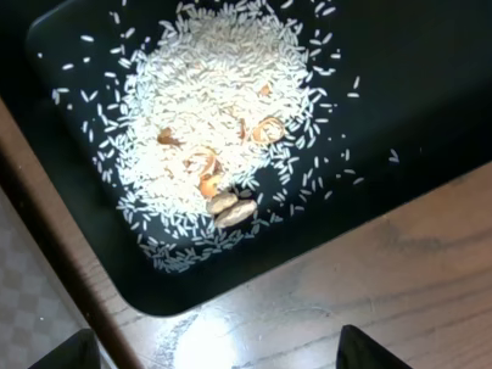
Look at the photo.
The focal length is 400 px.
1. gripper pushed 12 cm where it points... still short of the black tray at <437, 52>?
yep
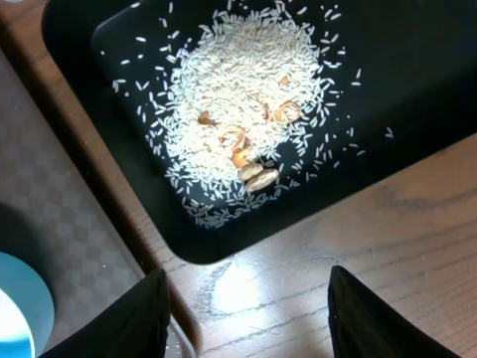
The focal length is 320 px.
2. gripper pushed 24 cm where it points... still short of the black tray at <458, 59>?
nope
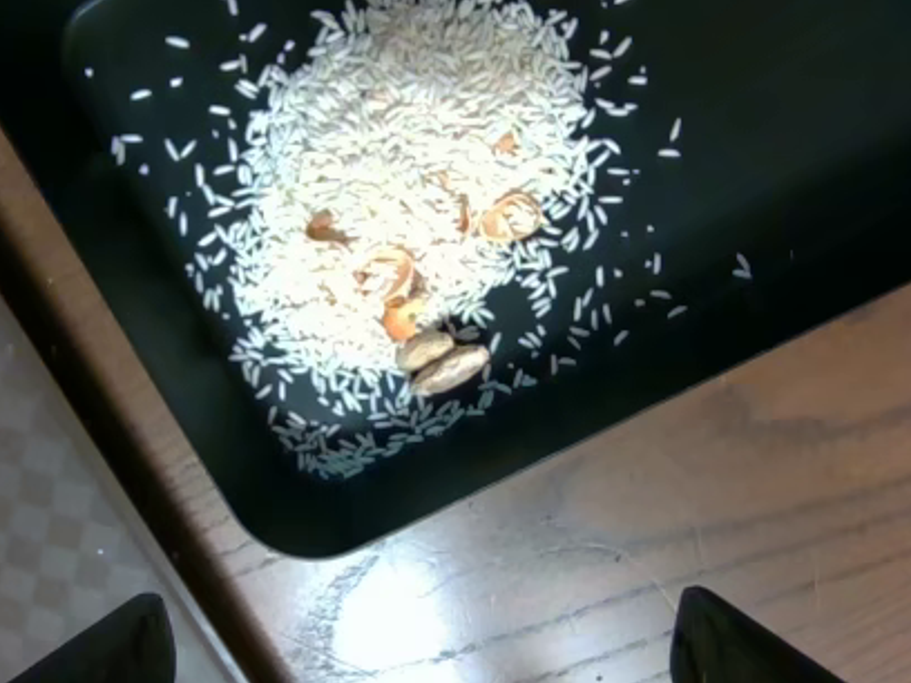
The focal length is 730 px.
3. gripper pushed 7.4 cm where it points... still short of the black tray at <903, 114>?
yep
